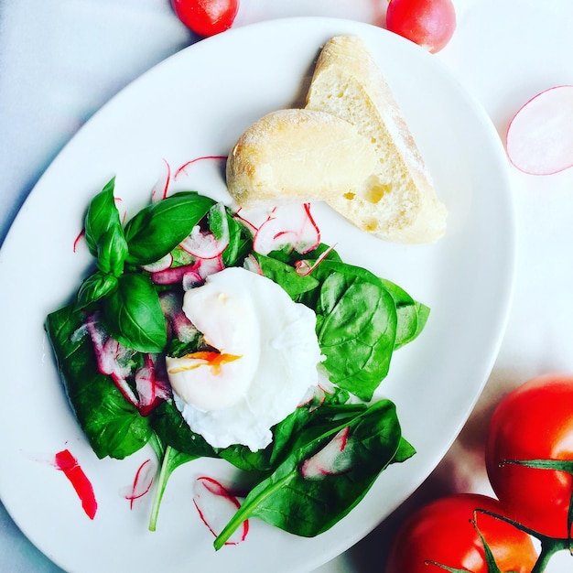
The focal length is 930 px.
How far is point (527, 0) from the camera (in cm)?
47.3
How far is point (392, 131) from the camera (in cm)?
43.9
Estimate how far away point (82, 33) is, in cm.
46.8
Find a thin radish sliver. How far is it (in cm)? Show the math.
Location: (217, 508)
Edge pixels: (197, 478), (240, 542)
Size in the image = √((240 − 197)² + (542 − 478)²) = 77 px
Physical size ≈ 3.8 cm
Distance = focal length × physical size / size in the image = 930 × 3.8 / 77 = 45.9 cm
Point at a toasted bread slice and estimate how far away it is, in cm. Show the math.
Location: (392, 140)
Edge pixels: (333, 37), (416, 243)
Size in the image = √((416 − 333)² + (243 − 37)²) = 222 px
Physical size ≈ 10.5 cm
Distance = focal length × physical size / size in the image = 930 × 10.5 / 222 = 44.0 cm
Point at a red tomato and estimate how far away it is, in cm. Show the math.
Location: (459, 539)
Edge pixels: (394, 539), (530, 537)
Size in the image = √((530 − 394)² + (539 − 537)²) = 136 px
Physical size ≈ 6.3 cm
Distance = focal length × physical size / size in the image = 930 × 6.3 / 136 = 43.1 cm
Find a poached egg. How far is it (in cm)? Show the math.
Location: (243, 359)
Edge pixels: (225, 447), (260, 275)
Size in the image = √((260 − 225)² + (447 − 275)²) = 176 px
Physical size ≈ 8.1 cm
Distance = focal length × physical size / size in the image = 930 × 8.1 / 176 = 42.8 cm
